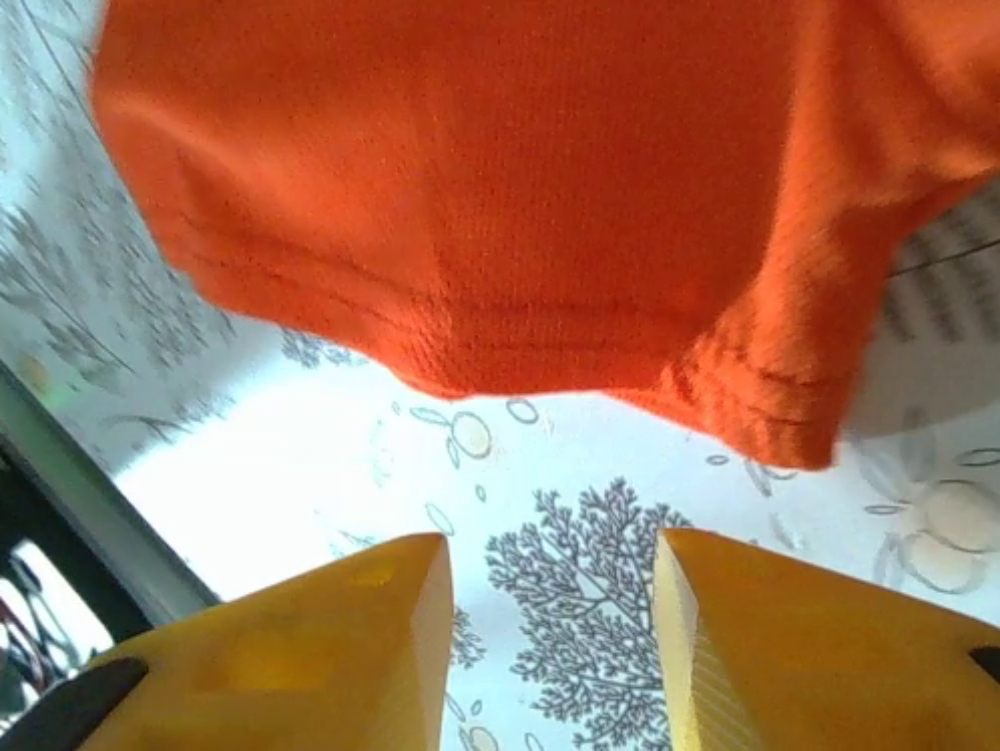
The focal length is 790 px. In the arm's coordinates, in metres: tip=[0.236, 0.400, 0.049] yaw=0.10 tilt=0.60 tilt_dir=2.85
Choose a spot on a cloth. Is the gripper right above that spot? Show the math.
Cloth: pixel (741, 31)
Going straight down, the gripper lands at: (675, 450)
Gap right in the image ≈ 0.012 m
Gap up in the image ≈ 0.062 m
Image right, in the arm's axes = (cos(yaw), sin(yaw)) = (cos(0.10), sin(0.10)) = (0.995, 0.100)
Image up, in the arm's axes = (-sin(yaw), cos(yaw)) = (-0.100, 0.995)
Move = gap right * image right + gap up * image up = 0.012 * (0.995, 0.100) + 0.062 * (-0.100, 0.995) = (0.006, 0.063) m
New position = tip + move = (0.236, 0.400) + (0.006, 0.063) = (0.242, 0.463) m
Length of the move = sqrt(0.006^2 + 0.063^2) = 0.063 m
Lined up (within 0.02 m)? 0.063 >= 0.02, so no
